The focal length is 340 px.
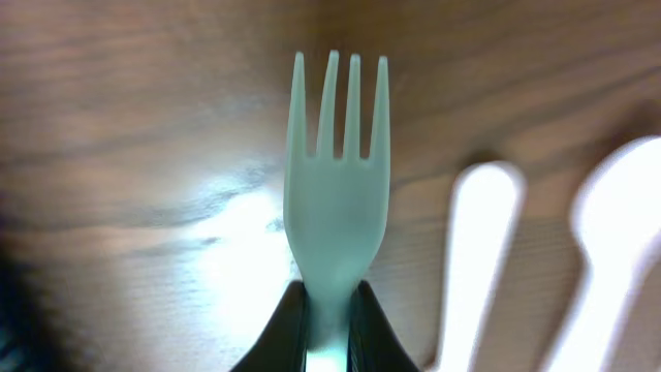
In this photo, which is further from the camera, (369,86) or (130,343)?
(130,343)

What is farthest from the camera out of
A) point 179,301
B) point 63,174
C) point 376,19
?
point 179,301

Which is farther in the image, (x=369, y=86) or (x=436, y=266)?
(x=436, y=266)

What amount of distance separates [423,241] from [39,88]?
0.544ft

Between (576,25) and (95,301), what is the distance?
235 mm

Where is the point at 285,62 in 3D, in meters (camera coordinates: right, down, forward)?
(-0.015, -0.045, 0.123)

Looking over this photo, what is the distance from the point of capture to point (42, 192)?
0.462 feet

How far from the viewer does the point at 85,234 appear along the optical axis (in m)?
0.148

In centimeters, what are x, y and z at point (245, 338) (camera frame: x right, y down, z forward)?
(-4.2, 7.8, 16.9)

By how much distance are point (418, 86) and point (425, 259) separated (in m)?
0.077

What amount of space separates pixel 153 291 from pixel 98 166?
6.4cm

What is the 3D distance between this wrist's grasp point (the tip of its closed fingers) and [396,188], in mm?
63

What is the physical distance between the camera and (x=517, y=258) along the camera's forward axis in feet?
0.501

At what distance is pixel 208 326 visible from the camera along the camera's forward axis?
0.167 m

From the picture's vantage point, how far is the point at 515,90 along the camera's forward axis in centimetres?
12.6

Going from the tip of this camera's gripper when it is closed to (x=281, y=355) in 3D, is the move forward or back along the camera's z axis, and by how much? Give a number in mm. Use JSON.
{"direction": "back", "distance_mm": 36}

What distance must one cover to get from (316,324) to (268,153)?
0.078m

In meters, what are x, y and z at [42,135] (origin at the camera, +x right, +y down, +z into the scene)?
(-0.114, -0.019, 0.132)

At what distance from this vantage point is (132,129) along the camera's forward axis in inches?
5.18

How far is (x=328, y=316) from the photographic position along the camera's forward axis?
0.076 meters

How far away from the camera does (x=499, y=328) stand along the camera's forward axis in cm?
16.7

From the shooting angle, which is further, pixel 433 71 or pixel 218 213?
pixel 218 213

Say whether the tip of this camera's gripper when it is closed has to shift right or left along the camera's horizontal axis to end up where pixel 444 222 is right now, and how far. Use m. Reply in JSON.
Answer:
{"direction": "right", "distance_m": 0.051}

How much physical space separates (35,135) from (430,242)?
16.9 cm

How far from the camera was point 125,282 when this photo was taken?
15.7cm

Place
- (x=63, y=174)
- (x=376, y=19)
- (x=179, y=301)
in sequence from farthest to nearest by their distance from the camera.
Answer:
(x=179, y=301), (x=63, y=174), (x=376, y=19)

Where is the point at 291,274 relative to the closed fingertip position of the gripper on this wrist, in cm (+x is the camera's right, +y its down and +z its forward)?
(-1.6, 0.7, 6.1)
